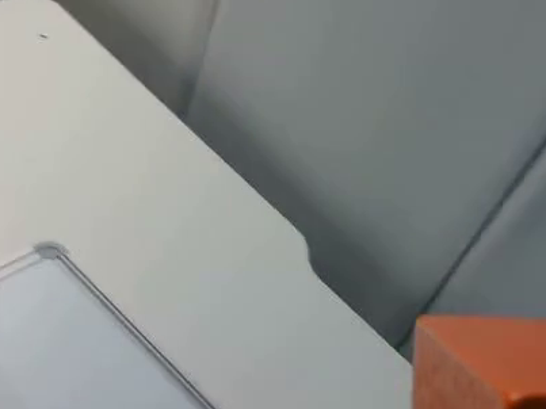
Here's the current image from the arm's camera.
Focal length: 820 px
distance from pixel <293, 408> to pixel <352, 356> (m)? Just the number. 0.094
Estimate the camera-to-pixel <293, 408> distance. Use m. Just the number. 0.738
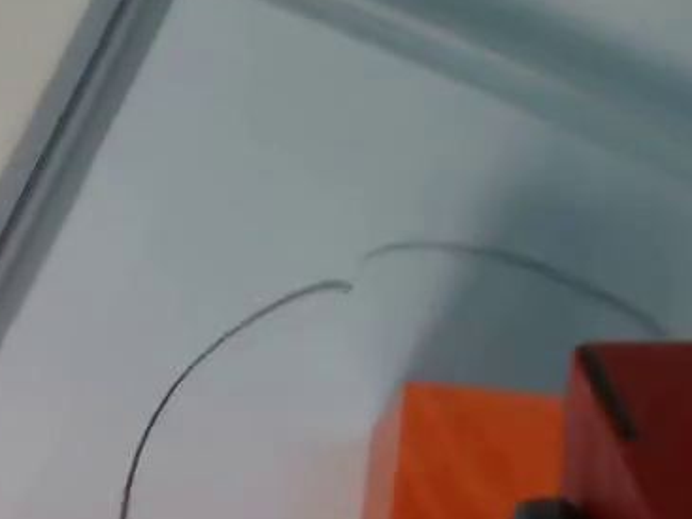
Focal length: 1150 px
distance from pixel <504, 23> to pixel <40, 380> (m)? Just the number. 0.148
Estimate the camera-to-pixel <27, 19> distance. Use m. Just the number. 0.295
